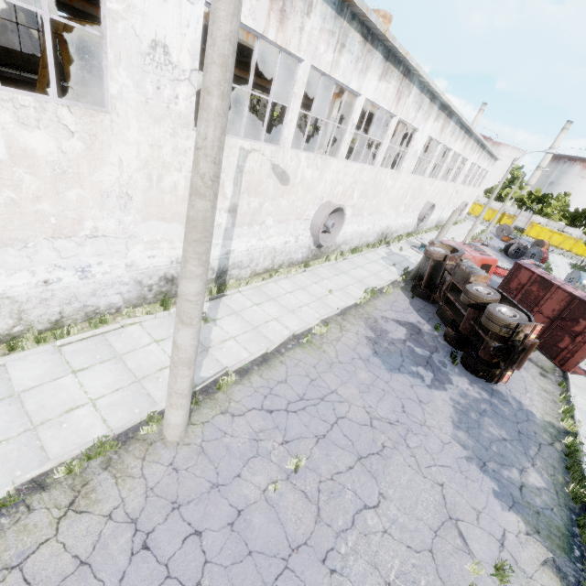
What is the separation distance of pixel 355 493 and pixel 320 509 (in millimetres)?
940

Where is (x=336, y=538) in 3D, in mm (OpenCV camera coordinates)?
(818, 4625, 5512)

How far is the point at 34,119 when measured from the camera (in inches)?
216

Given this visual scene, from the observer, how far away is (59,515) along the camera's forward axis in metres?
4.73

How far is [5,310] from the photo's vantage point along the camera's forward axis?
22.0ft

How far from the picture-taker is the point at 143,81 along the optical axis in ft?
21.1

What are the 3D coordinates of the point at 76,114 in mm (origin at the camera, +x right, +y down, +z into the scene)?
(-4359, -3585, 5898)

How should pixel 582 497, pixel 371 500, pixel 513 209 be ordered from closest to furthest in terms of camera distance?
pixel 371 500 → pixel 582 497 → pixel 513 209

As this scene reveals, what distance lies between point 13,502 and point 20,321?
4.14m

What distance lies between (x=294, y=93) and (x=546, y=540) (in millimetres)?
13870

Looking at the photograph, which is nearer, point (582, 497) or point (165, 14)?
point (165, 14)

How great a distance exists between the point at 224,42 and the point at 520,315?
39.2 ft

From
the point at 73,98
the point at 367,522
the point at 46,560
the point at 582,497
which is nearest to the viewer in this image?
the point at 46,560

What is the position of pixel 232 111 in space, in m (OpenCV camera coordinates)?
(-5.88, -17.54, 28.28)

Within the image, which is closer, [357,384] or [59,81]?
[357,384]

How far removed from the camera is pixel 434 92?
55.9 ft

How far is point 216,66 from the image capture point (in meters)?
3.07

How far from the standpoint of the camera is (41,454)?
5359 millimetres

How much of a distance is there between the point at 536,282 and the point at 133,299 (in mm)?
18825

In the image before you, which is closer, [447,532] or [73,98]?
[447,532]

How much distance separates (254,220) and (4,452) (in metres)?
9.11

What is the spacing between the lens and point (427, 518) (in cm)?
629

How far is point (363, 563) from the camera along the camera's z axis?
209 inches
